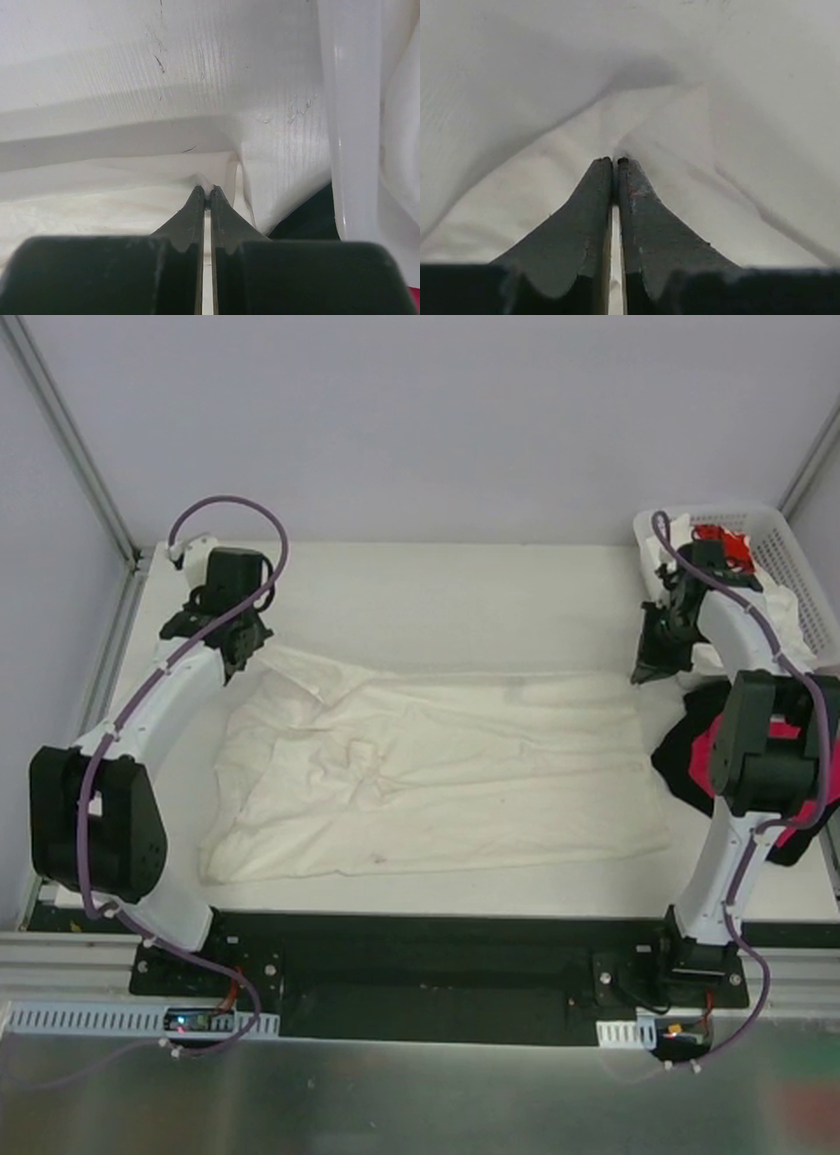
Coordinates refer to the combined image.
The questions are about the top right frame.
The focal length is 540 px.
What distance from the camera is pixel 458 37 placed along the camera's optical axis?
286mm

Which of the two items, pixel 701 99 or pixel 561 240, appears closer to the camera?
pixel 561 240

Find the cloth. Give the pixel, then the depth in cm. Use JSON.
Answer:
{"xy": [659, 116], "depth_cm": 30.3}

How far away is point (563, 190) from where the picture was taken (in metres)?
0.297

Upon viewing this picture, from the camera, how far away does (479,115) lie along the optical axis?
0.956 ft

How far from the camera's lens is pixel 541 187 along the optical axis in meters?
0.295

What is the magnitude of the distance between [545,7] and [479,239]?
0.132 m

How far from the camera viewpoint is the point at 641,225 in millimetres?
96

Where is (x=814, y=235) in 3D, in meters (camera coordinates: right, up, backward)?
(0.109, -0.045, -0.322)

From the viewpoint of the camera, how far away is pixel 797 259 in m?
0.318

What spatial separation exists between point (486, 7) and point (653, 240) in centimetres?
23.4

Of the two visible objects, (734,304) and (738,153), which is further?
(738,153)

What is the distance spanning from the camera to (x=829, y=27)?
1.025 ft

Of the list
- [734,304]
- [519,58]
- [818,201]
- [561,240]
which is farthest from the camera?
[818,201]

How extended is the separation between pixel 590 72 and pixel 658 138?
0.174 feet

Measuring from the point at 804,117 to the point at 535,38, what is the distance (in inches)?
6.38

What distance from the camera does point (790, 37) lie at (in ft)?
1.017

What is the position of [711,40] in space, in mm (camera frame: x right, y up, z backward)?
(47, 67, -304)
